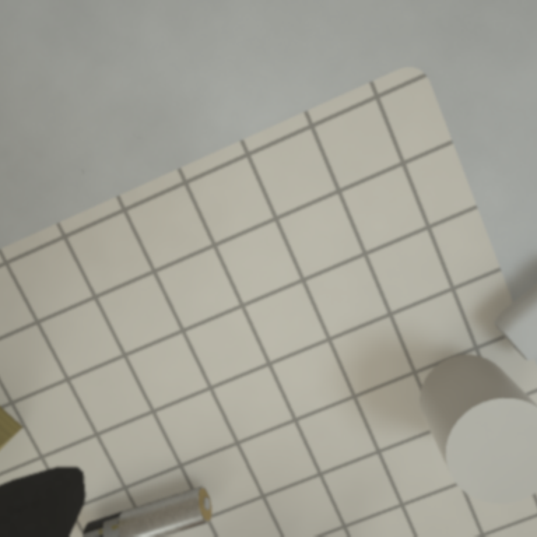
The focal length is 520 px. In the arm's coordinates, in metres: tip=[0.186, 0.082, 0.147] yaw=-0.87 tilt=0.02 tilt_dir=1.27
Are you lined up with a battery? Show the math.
Battery: pixel (155, 516)
Where the gripper would land: (331, 297)
Error right in the image ≈ -0.089 m
Error up in the image ≈ -0.111 m
Image right, in the arm's axes = (cos(yaw), sin(yaw)) = (cos(-0.87), sin(-0.87)) = (0.645, -0.764)
Image up, in the arm's axes = (-sin(yaw), cos(yaw)) = (0.764, 0.645)
Move = error right × image right + error up × image up = -0.089 × (0.645, -0.764) + (-0.111) × (0.764, 0.645) = (-0.142, -0.004) m
New position = tip + move = (0.186, 0.082) + (-0.142, -0.004) = (0.044, 0.078) m
Length of the move = √((-0.142)² + (-0.004)²) = 0.142 m
Lined up (within 0.02 m)? 0.142 ≥ 0.02, so no
